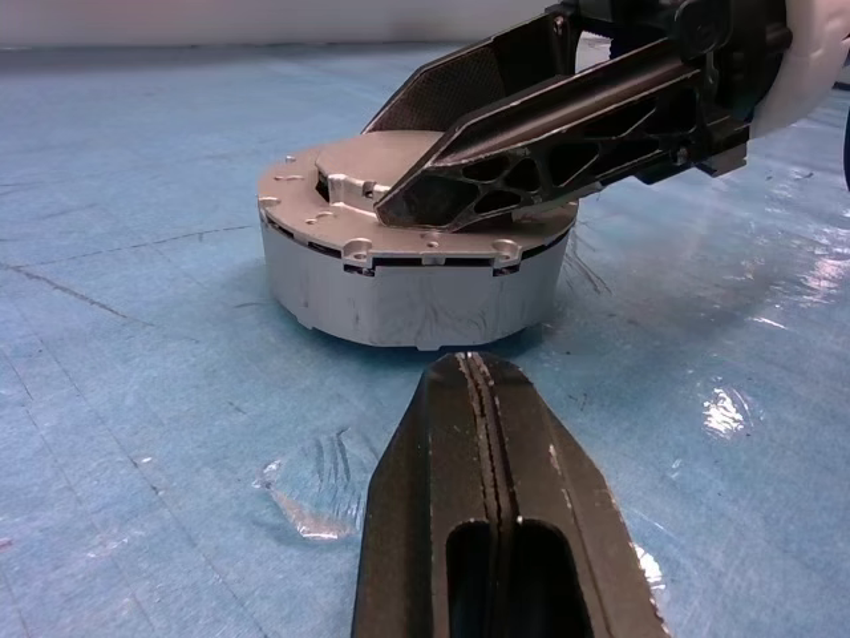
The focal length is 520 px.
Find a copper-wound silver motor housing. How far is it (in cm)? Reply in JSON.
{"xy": [361, 279], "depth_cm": 12.7}
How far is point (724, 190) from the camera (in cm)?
29.6
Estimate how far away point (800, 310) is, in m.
0.19
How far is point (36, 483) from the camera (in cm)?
10.6
